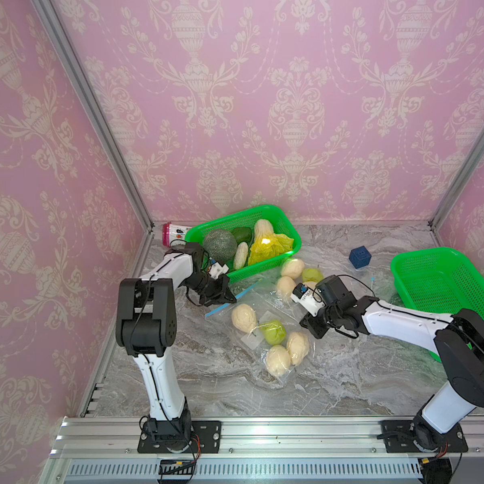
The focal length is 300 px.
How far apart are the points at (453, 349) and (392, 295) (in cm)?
56.9
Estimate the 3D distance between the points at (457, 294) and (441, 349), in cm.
64.6
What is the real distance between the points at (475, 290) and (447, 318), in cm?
56.2
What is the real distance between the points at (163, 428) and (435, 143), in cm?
111.7
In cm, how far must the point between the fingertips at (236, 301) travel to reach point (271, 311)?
11.3
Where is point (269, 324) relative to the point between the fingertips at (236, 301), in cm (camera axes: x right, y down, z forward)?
10.3, 5.3, -7.6
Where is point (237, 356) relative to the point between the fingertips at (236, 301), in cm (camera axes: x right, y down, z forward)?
0.8, 15.3, -5.6
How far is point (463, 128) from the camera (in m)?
0.941
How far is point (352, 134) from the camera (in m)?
0.954
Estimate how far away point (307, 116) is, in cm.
91.3
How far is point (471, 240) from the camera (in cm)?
105.0
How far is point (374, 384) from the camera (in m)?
0.837
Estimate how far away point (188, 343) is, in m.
0.911
